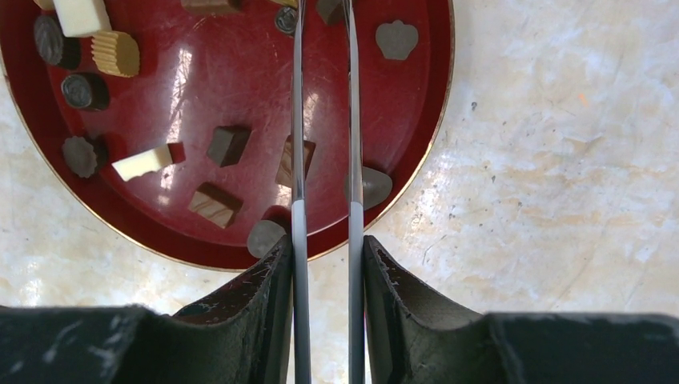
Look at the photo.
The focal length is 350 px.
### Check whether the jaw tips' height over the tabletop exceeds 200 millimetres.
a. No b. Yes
a

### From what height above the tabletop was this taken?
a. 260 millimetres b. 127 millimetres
a

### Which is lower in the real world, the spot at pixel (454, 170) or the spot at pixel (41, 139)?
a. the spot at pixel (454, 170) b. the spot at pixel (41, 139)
a

